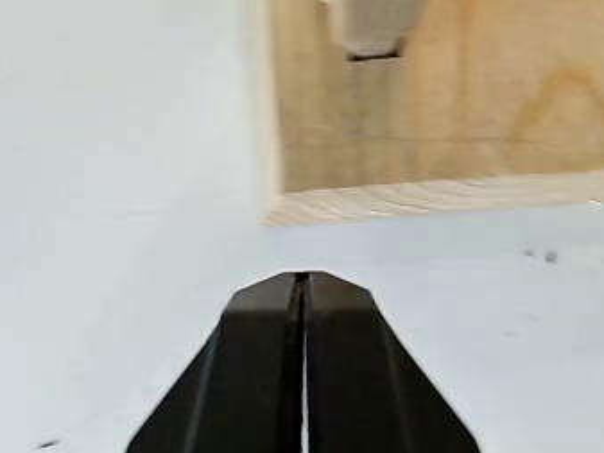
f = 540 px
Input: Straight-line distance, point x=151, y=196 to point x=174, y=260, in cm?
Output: 1.8 centimetres.
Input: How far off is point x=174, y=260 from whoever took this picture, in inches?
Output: 5.4 inches.
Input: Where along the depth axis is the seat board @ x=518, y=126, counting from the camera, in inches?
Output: 5.5 inches.
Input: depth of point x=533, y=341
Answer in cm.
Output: 14.6 centimetres.
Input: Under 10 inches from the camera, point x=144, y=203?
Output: Yes.
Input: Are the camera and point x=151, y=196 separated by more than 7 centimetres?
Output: Yes.
